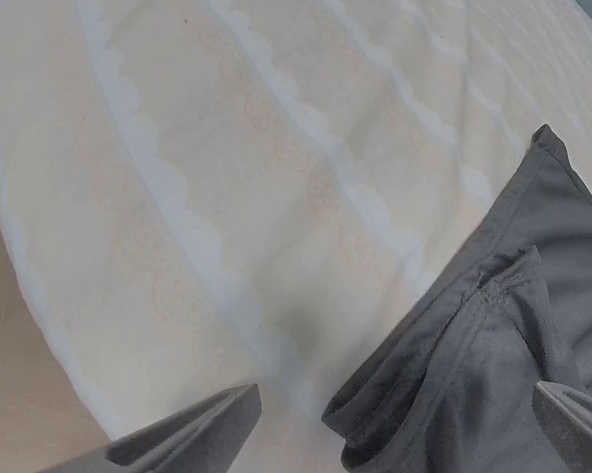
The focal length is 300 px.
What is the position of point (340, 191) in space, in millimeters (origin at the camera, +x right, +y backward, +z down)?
(21, -145, -22)

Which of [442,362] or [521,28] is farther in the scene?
[521,28]

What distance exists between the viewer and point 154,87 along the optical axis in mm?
143

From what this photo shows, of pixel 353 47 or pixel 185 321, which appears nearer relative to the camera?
pixel 185 321

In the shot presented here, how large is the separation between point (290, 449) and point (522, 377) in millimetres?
127

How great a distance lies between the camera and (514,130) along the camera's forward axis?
191 millimetres

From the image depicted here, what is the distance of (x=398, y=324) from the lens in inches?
5.05

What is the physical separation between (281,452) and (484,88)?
283mm

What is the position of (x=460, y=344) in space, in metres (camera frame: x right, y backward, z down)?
(0.078, -0.125, 0.054)

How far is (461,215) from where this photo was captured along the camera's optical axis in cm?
15.4

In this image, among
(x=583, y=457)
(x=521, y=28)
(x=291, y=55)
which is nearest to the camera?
(x=583, y=457)

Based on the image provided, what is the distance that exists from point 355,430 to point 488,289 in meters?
0.102

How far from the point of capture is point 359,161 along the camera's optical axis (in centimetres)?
15.2

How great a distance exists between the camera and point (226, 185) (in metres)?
0.135

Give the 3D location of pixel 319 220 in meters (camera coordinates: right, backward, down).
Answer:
(0.011, -0.138, -0.007)

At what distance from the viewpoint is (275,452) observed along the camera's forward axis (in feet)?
0.348

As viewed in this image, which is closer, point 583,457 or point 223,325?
point 583,457

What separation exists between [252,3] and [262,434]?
240 millimetres

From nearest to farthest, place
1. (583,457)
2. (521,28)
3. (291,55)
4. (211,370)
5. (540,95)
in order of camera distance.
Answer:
(583,457) → (211,370) → (291,55) → (540,95) → (521,28)

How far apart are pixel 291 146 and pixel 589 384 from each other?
25.8 cm

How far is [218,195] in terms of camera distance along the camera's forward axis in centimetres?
13.3

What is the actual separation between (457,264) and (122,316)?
15.8 centimetres

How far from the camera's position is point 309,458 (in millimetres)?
106
